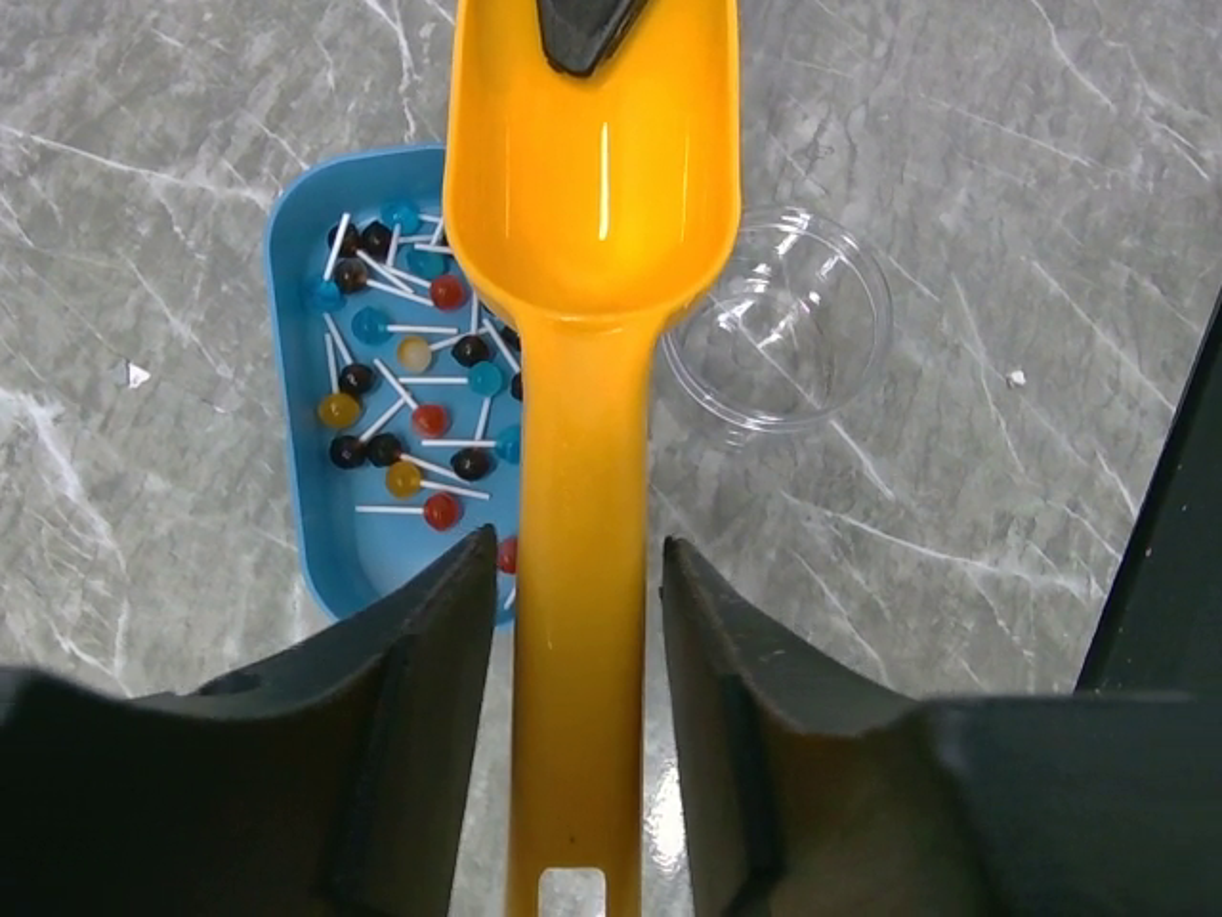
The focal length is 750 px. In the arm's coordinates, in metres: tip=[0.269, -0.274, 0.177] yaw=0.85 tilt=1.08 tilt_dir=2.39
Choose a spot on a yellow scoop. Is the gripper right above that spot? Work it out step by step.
Yellow scoop: pixel (592, 190)
Where the gripper would land: (578, 552)
Offset right in the picture ~ 0.002 m
Offset up in the picture ~ 0.080 m
Picture right, in the arm's axes = (cos(yaw), sin(yaw)) = (cos(0.85), sin(0.85)) = (0.660, 0.751)
Picture up, in the arm's axes = (-sin(yaw), cos(yaw)) = (-0.751, 0.660)
Move = offset right * picture right + offset up * picture up = 0.002 * (0.660, 0.751) + 0.080 * (-0.751, 0.660) = (-0.059, 0.054) m
New position = tip + move = (0.269, -0.274) + (-0.059, 0.054) = (0.210, -0.220) m
Distance to move = sqrt((-0.059)**2 + 0.054**2) = 0.080 m
Lined up (within 0.02 m)? 0.080 >= 0.02, so no
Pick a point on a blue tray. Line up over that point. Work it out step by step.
Blue tray: pixel (358, 558)
Where the gripper would land: (578, 552)
Offset right in the picture ~ -0.087 m
Offset up in the picture ~ 0.008 m
Picture right, in the arm's axes = (cos(yaw), sin(yaw)) = (cos(0.85), sin(0.85)) = (0.660, 0.751)
Picture up, in the arm's axes = (-sin(yaw), cos(yaw)) = (-0.751, 0.660)
Move = offset right * picture right + offset up * picture up = -0.087 * (0.660, 0.751) + 0.008 * (-0.751, 0.660) = (-0.063, -0.060) m
New position = tip + move = (0.269, -0.274) + (-0.063, -0.060) = (0.206, -0.334) m
Distance to move = sqrt((-0.063)**2 + (-0.060)**2) = 0.087 m
Lined up already (within 0.02 m)? 0.087 >= 0.02, so no
